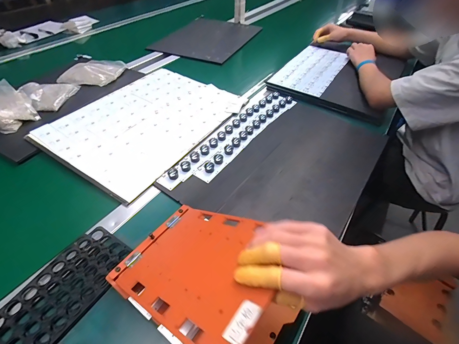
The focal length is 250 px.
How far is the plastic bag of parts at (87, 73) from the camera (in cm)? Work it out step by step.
Opposite edges: (56, 81), (126, 66)
Real size ≈ 24.6 cm
Apparent size = √((126 − 56)² + (81 − 66)²) = 72 px
Distance = focal length × real size ÷ apparent size = 250 × 24.6 ÷ 72 = 85.4 cm
